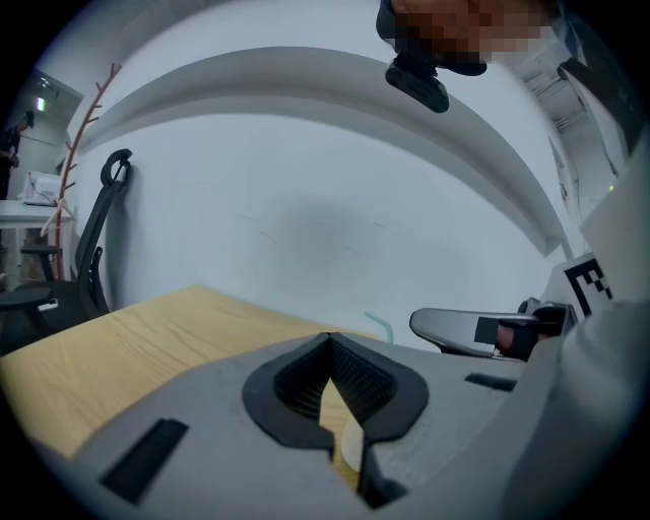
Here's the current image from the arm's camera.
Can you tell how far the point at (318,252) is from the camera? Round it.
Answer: Around 42cm
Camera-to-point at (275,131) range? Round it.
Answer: Around 39cm
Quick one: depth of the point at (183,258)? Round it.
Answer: Around 41cm
